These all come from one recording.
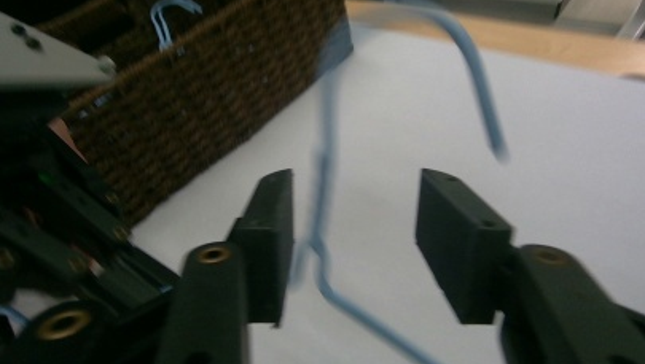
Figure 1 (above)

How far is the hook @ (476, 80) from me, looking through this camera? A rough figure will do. 347 mm.
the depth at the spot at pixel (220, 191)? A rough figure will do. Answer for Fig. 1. 331 mm.
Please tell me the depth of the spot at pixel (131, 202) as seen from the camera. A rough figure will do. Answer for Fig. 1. 312 mm.
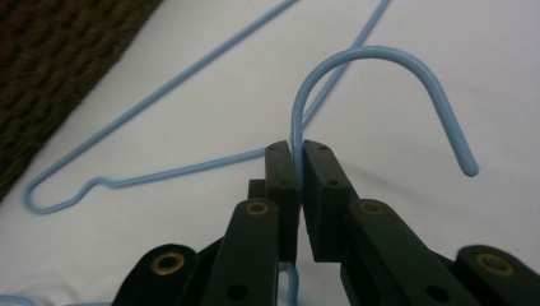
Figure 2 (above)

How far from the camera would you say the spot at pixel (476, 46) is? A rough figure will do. 161 mm.
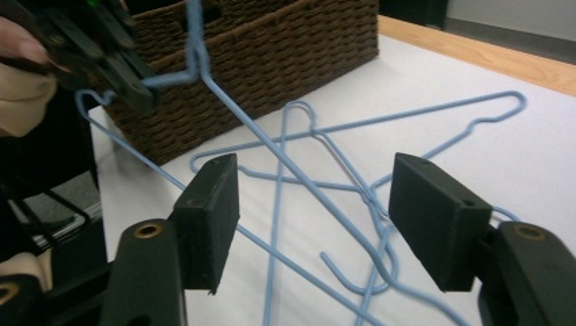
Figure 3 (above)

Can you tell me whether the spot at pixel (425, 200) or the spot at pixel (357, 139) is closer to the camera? The spot at pixel (425, 200).
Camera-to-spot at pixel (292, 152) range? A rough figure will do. 348 mm.
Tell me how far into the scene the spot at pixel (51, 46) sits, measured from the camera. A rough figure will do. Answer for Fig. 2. 210 mm.
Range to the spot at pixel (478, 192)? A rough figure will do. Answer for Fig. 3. 261 mm.
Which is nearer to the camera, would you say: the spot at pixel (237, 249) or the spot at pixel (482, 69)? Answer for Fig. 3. The spot at pixel (237, 249).
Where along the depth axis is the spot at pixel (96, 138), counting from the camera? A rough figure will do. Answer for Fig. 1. 269 mm.
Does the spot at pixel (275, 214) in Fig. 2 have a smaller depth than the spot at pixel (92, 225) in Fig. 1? Yes.
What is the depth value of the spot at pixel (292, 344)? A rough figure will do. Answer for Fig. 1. 228 mm.
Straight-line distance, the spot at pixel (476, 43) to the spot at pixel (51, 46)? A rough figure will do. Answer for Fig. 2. 293 mm.
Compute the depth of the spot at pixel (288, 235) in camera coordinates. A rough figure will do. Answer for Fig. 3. 272 mm.
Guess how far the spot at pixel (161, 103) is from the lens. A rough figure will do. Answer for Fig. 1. 293 mm.
